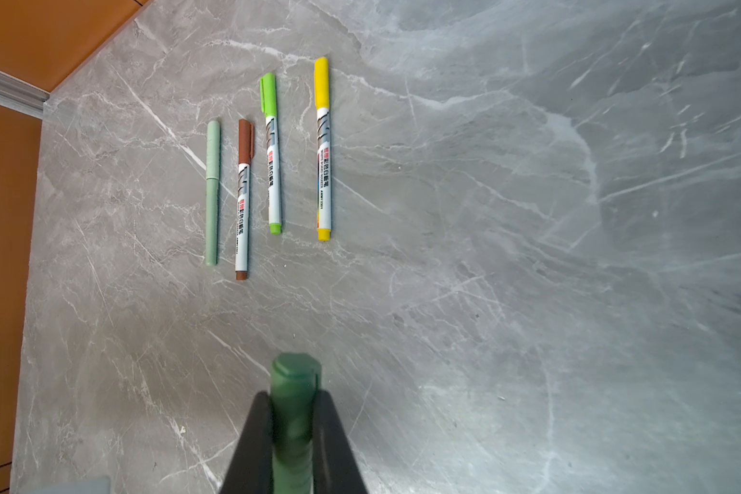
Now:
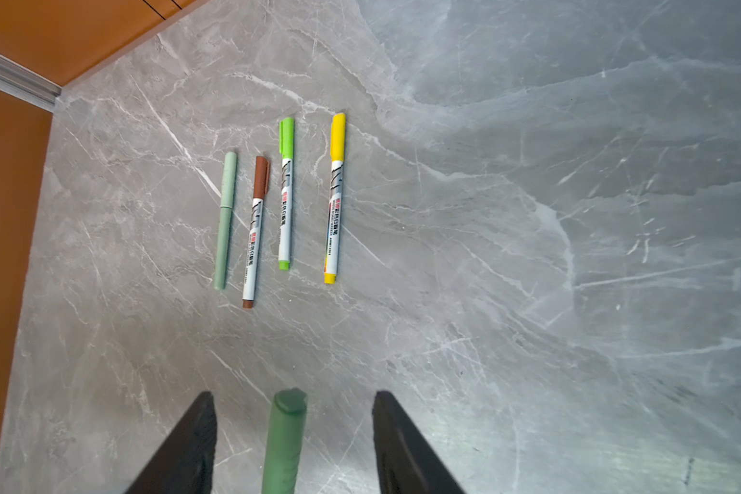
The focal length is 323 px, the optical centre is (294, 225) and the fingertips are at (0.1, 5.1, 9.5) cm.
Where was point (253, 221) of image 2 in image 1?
[241, 187]
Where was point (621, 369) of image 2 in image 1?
[665, 284]
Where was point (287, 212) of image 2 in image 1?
[274, 172]
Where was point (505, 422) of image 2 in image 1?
[532, 364]
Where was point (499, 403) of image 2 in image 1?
[523, 344]
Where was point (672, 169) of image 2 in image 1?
[706, 44]
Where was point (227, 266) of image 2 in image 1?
[218, 240]
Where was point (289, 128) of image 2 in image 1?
[270, 84]
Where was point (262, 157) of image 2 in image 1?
[245, 121]
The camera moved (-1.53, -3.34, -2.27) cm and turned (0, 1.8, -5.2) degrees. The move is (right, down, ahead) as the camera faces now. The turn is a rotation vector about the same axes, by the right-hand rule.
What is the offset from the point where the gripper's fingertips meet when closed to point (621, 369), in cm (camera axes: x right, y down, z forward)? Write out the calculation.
In image 1: (665, 284)
Lens distortion: small, but non-square pixels can throw off triangulation
Estimated depth ≈ 18.0 cm
Right of the camera ≈ 18.3 cm
Down from the camera ≈ 7.5 cm
From the fingertips = (right, down, depth) - fingertips = (18.3, 7.5, 18.0) - (0.1, 5.1, 9.5) = (18.2, 2.4, 8.5) cm
Would the fingertips close on that exact spot? no
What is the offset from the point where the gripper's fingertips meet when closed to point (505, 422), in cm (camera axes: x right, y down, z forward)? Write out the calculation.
In image 1: (532, 364)
Lens distortion: small, but non-square pixels can throw off triangulation
Estimated depth ≈ 20.1 cm
Right of the camera ≈ 13.2 cm
Down from the camera ≈ 11.5 cm
From the fingertips = (right, down, depth) - fingertips = (13.2, 11.5, 20.1) - (0.1, 5.1, 9.5) = (13.1, 6.4, 10.6) cm
Would the fingertips close on that exact spot? no
